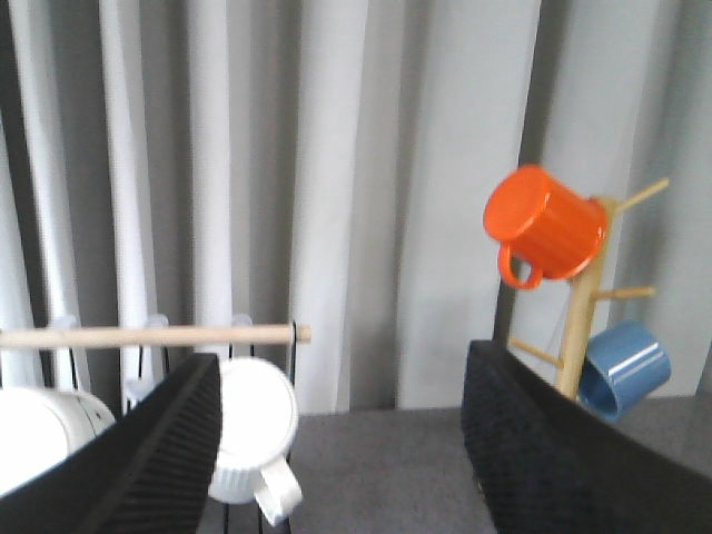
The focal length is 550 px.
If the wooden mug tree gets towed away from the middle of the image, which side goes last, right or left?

left

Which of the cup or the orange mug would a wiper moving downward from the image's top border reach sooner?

the orange mug

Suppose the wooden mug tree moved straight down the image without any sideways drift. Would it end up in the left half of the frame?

no

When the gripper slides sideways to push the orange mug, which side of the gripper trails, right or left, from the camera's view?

left

